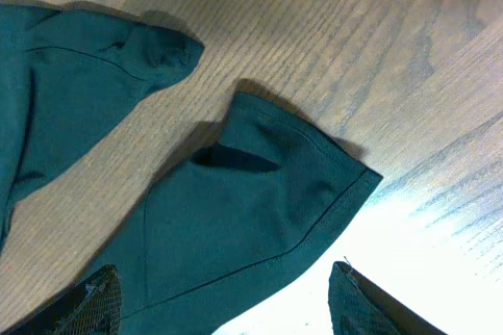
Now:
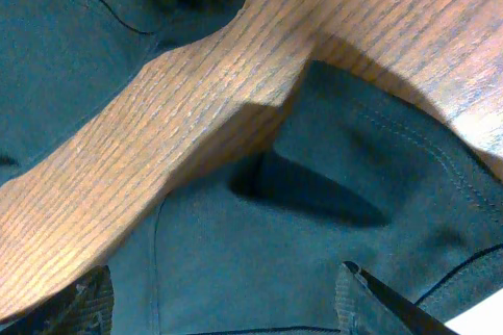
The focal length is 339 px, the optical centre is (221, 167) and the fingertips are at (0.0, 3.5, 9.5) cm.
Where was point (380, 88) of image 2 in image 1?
[275, 105]
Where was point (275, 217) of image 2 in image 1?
[221, 183]
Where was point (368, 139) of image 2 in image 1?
[267, 129]
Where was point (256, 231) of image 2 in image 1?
[212, 191]
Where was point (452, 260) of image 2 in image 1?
[326, 199]
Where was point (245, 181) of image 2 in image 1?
[203, 158]
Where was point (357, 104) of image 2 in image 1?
[260, 111]
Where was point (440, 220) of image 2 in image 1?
[315, 176]
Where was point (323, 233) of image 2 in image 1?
[250, 188]
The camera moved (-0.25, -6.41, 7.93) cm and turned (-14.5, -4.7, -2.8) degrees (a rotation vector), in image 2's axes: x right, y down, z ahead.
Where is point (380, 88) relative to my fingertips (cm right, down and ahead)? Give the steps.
In image 1: (275, 105)
Lens distortion: small
Corrected for the turn = (275, 105) rotated by (14.5, 4.7, 2.8) degrees = (315, 12)
Parallax in y = 12 - 88 = -76 px
Pixels from centre = 12 - 167 = -155 px
Depth = (focal length · move down - pixels from centre · move ahead) / parallax = (339 · (-6.41) - (-155) · 7.93) / (-76) = (-2172.99 - (-1229.15)) / (-76) = -943.84 / (-76) = 12.4 cm
Right of the camera = (x - centre x) · depth / focal length = (380 - 221) · 12.4 / 339 = 5.8 cm
Down from the camera = (y - centre y) · depth / focal length = (88 - 167) · 12.4 / 339 = -2.9 cm
From the fingertips = (right, down, depth) - fingertips = (5.8, -2.9, 12.4) - (0.0, 3.5, 9.5) = (5.8, -6.4, 2.9) cm
If I closed now, would that point be between the fingertips? no
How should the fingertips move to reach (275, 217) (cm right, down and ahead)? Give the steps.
In image 1: (221, 183)
Lens distortion: small
Corrected for the turn = (221, 183) rotated by (14.5, 4.7, 2.8) degrees = (251, 97)
Parallax in y = 97 - 217 = -120 px
Pixels from centre = 97 - 167 = -70 px
Depth = (focal length · move down - pixels from centre · move ahead) / parallax = (339 · (-6.41) - (-70) · 7.93) / (-120) = (-2172.99 - (-555.1)) / (-120) = -1617.89 / (-120) = 13.5 cm
Right of the camera = (x - centre x) · depth / focal length = (275 - 221) · 13.5 / 339 = 2.2 cm
Down from the camera = (y - centre y) · depth / focal length = (217 - 167) · 13.5 / 339 = 2.0 cm
From the fingertips = (right, down, depth) - fingertips = (2.2, 2.0, 13.5) - (0.0, 3.5, 9.5) = (2.2, -1.5, 4.0) cm
If I closed now, would that point be between the fingertips? no
